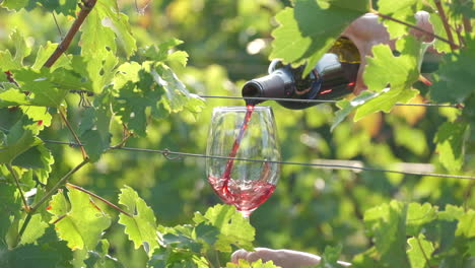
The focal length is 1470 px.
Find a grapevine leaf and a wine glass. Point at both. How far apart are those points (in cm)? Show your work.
Grapevine leaf: pixel (386, 77), depth: about 127.6 cm
Wine glass: pixel (243, 155), depth: about 170.3 cm
Offset across the image: about 14.3 cm
Depth offset = 170.3 - 127.6 = 42.7 cm
Straight-line distance = sqrt(offset across the image^2 + depth offset^2) = sqrt(14.3^2 + 42.7^2) = 45.0 cm
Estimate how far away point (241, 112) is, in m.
1.717
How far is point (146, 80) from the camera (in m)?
1.436
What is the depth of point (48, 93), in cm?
145.7
